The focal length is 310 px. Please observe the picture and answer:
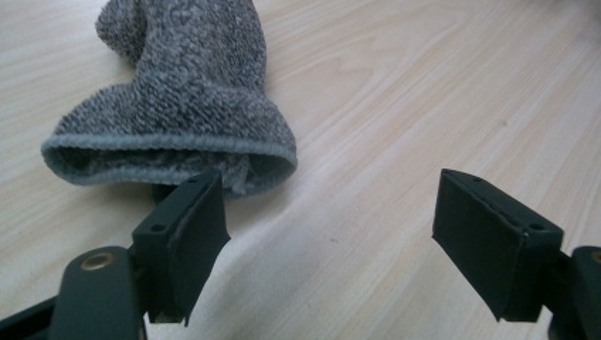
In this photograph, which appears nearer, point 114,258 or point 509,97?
point 114,258

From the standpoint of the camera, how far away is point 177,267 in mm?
67

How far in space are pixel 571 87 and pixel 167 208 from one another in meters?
0.298

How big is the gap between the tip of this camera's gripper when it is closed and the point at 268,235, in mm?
45

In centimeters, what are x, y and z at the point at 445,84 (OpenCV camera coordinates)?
(10.3, -6.1, 21.7)

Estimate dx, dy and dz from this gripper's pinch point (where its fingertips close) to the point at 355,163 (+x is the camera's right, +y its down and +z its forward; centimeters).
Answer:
(2.1, -1.1, 5.8)

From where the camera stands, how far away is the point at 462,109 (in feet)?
0.674

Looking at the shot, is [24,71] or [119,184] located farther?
[24,71]

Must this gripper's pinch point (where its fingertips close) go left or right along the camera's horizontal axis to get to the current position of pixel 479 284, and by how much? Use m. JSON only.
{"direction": "right", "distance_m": 0.036}

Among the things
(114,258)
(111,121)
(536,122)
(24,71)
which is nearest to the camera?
(114,258)

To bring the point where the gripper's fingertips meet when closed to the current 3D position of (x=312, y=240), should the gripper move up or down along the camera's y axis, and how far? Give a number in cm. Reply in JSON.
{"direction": "down", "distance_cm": 2.6}

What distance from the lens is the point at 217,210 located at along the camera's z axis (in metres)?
0.090

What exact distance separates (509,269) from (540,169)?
0.157m

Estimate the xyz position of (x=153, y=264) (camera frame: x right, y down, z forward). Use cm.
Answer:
(-3.1, 2.0, 6.5)

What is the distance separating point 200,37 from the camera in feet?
0.395

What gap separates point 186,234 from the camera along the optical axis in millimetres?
71

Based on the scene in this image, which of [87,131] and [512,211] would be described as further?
[87,131]

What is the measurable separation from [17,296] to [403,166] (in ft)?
0.603

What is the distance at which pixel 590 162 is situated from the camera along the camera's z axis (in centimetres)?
19.6

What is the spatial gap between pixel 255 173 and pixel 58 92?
0.126 m

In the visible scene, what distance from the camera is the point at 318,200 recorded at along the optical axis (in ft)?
0.514

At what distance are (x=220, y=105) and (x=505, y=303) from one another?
10.4 cm

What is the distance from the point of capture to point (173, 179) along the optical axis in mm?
112

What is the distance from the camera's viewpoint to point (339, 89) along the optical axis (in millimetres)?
199

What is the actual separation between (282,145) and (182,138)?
4.0cm

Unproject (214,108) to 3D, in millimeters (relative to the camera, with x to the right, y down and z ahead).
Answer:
(-31, -23, 112)

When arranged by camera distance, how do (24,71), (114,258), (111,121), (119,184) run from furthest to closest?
1. (24,71)
2. (119,184)
3. (111,121)
4. (114,258)
